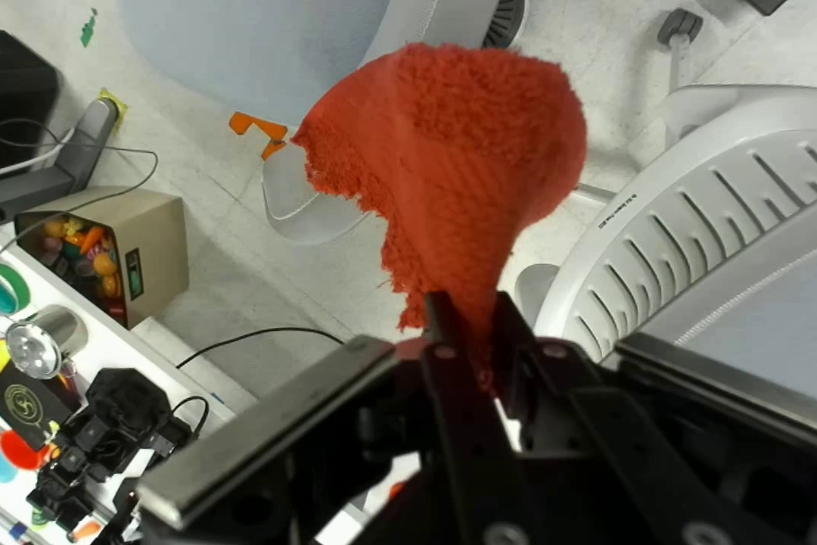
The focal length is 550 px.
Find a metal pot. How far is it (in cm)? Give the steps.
Position in the image: (45, 337)
Edge pixels: (24, 320), (65, 360)
Span in the image = sqrt((65 - 24)^2 + (360 - 320)^2) = 57 px
Actual span ≈ 8.1 cm
Depth = focal length * actual span / span in the image = 550 * 8.1 / 57 = 78.2 cm
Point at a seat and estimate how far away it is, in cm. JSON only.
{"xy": [765, 157], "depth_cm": 56.4}
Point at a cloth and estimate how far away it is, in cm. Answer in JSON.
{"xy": [442, 137], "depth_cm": 15.1}
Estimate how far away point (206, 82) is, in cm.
85.9
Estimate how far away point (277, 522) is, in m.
0.086
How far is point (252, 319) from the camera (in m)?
1.593
